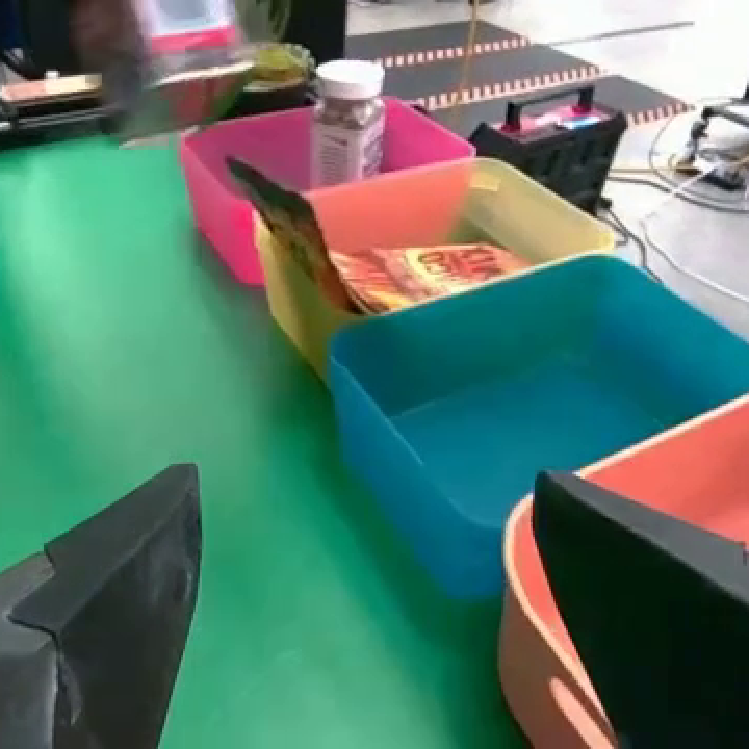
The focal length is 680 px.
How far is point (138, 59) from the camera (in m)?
0.237
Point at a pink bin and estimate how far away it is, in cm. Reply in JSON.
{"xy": [267, 138], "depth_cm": 50.6}
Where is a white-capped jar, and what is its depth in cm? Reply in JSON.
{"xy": [346, 125], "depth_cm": 46.4}
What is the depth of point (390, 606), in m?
0.283
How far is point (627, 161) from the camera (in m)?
2.612
